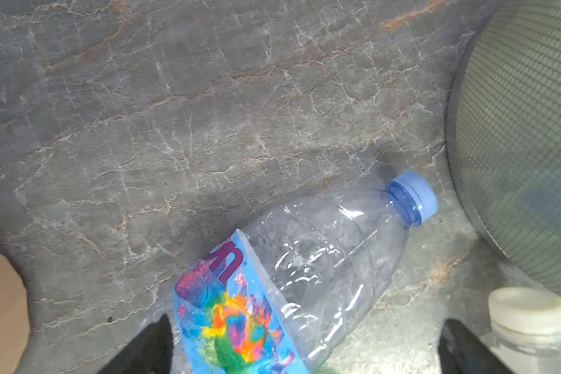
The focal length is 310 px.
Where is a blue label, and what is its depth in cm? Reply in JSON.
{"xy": [247, 366], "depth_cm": 15.6}
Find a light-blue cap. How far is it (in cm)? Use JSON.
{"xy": [412, 183], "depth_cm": 19.1}
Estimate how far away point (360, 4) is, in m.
0.23
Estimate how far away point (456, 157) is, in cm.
21.0
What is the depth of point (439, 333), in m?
0.22
